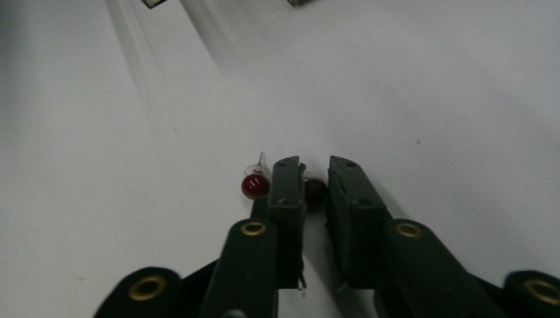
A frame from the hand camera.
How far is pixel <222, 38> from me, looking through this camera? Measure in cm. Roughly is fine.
16 cm
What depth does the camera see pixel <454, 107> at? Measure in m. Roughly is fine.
0.12 m
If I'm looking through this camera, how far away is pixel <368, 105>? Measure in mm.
129 mm
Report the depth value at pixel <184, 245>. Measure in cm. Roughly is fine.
12 cm
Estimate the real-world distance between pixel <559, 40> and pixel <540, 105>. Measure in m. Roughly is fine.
0.04 m
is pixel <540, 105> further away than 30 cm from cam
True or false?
false
